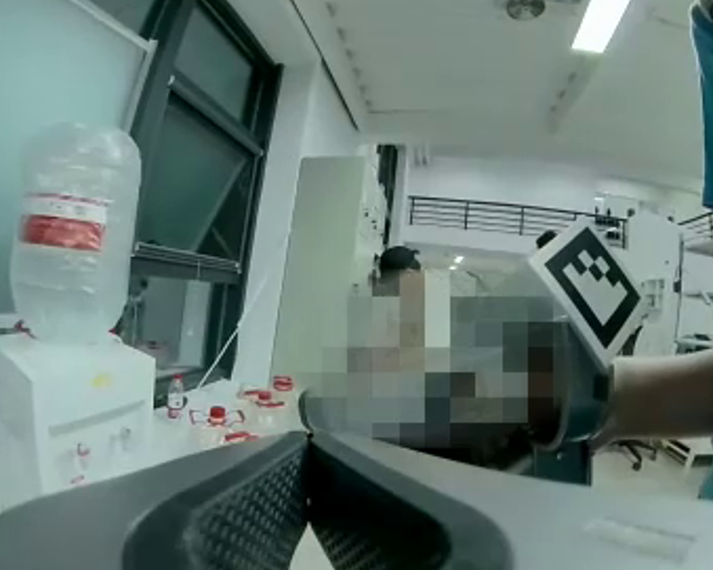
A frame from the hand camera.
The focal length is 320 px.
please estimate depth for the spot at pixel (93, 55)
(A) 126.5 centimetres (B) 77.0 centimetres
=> (B)
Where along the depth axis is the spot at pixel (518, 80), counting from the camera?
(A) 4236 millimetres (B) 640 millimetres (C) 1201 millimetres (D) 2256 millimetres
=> (D)
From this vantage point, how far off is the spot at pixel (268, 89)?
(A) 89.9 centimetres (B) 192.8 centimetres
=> (B)
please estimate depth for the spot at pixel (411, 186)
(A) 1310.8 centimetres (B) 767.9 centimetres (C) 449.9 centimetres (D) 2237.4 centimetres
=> (B)
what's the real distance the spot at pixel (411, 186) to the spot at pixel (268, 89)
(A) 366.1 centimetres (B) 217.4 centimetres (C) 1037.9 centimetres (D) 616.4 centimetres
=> (D)
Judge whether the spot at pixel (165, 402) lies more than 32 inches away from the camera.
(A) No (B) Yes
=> (B)
